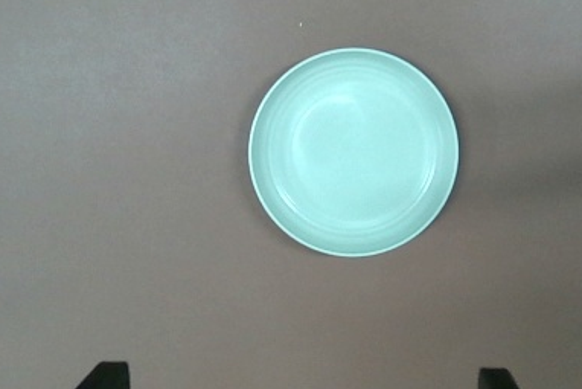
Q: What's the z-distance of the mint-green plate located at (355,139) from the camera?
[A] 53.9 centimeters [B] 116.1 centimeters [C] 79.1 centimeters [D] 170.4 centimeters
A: A
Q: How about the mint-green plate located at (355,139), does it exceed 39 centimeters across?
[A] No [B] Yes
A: A
